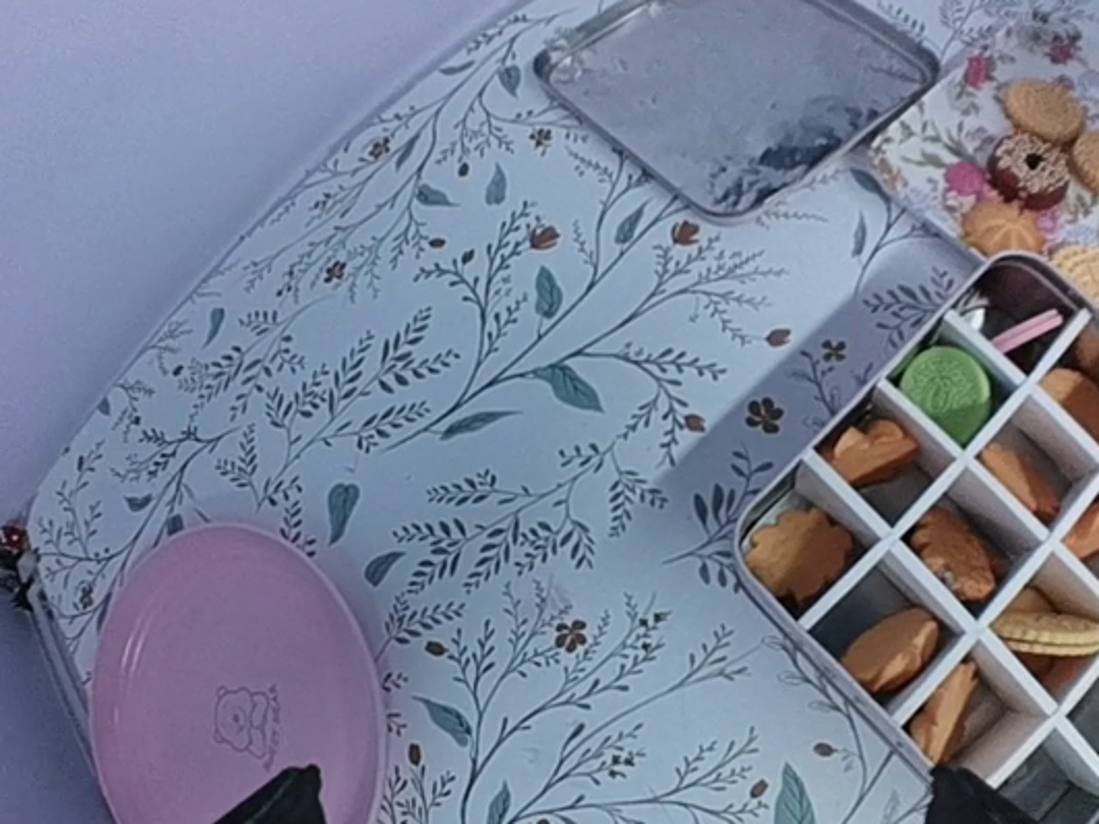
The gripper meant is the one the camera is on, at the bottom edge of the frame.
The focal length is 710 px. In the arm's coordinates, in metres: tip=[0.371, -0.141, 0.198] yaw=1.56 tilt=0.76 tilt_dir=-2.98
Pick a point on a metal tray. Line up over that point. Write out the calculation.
Metal tray: at (1064, 740)
Going straight down, the gripper lands at: (702, 723)
Gap right in the image: about 0.134 m
Gap up in the image: about -0.014 m
Image right, in the arm's axes = (cos(yaw), sin(yaw)) = (cos(1.56), sin(1.56)) = (0.011, 1.000)
Image up, in the arm's axes = (-sin(yaw), cos(yaw)) = (-1.000, 0.011)
Move = gap right * image right + gap up * image up = 0.134 * (0.011, 1.000) + (-0.014) * (-1.000, 0.011) = (0.015, 0.134) m
Target = tip + move = (0.371, -0.141) + (0.015, 0.134) = (0.386, -0.007) m
Length of the move = sqrt(0.015^2 + 0.134^2) = 0.135 m
Lined up before the move (within 0.02 m)? 0.135 >= 0.02, so no
